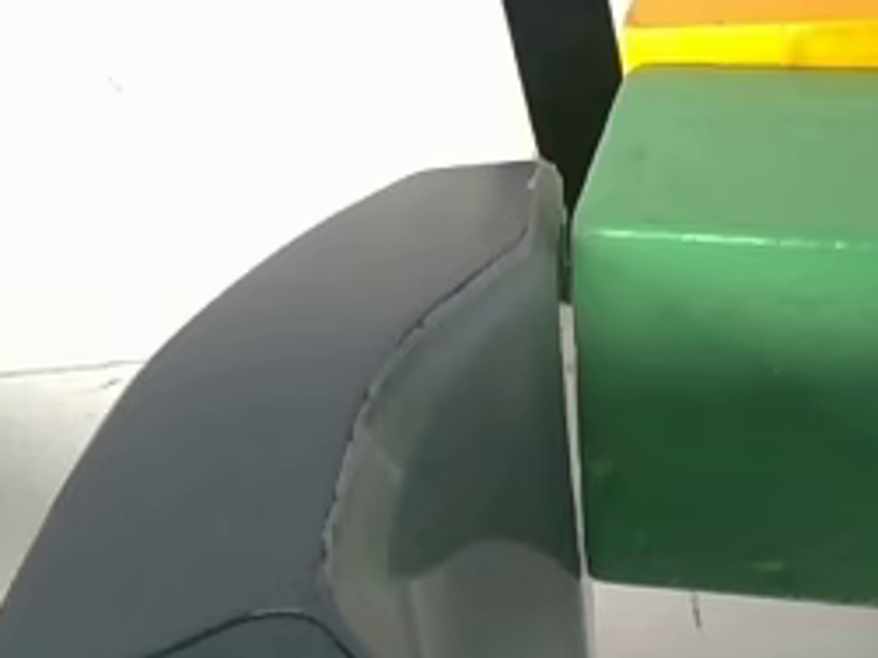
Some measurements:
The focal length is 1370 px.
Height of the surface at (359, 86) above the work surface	0.0cm
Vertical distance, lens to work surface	22.0cm
